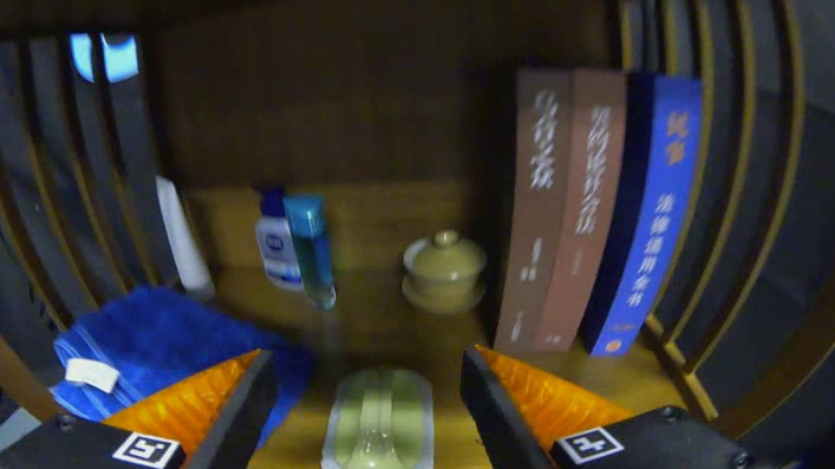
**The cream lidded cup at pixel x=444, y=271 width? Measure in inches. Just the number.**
2.8

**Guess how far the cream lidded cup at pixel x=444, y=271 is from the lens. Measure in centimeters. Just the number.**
34.5

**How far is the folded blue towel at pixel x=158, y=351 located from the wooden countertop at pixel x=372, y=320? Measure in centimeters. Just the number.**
20.7

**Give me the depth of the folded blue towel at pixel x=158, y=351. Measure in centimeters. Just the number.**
24.6

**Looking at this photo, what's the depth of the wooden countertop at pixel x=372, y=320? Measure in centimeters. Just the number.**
37.0

